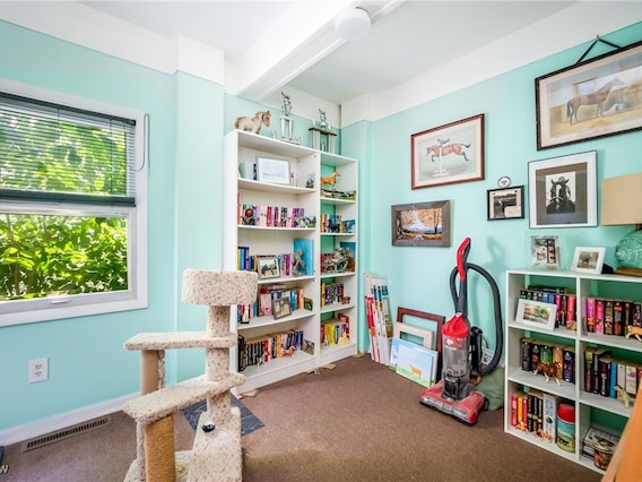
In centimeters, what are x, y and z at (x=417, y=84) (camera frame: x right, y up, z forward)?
(87, 142, 272)

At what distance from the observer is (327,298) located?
9.48ft

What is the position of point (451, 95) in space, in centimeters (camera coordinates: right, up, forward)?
(108, 121, 251)

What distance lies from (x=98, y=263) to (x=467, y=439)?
8.46ft

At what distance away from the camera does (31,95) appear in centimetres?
166

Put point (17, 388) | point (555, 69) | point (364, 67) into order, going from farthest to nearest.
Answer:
1. point (364, 67)
2. point (555, 69)
3. point (17, 388)

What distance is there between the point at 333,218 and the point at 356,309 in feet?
3.11

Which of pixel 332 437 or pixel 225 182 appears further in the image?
pixel 225 182

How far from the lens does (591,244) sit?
1867 millimetres

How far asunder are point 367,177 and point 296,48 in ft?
4.84

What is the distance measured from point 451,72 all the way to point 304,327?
8.36 ft

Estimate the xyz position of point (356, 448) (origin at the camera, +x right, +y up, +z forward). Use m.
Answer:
(0.19, -1.16, 1.66)

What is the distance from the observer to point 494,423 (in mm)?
1915

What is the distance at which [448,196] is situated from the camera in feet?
8.34

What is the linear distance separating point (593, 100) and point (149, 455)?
2.93 m

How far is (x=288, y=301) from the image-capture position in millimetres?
2579

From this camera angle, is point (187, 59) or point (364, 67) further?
point (364, 67)

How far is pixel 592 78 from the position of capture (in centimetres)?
186

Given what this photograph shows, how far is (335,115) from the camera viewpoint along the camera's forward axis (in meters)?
3.26

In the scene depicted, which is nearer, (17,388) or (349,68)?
(17,388)

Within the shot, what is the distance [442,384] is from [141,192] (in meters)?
2.53

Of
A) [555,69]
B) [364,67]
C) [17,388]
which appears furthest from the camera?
[364,67]

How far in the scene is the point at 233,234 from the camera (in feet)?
7.25
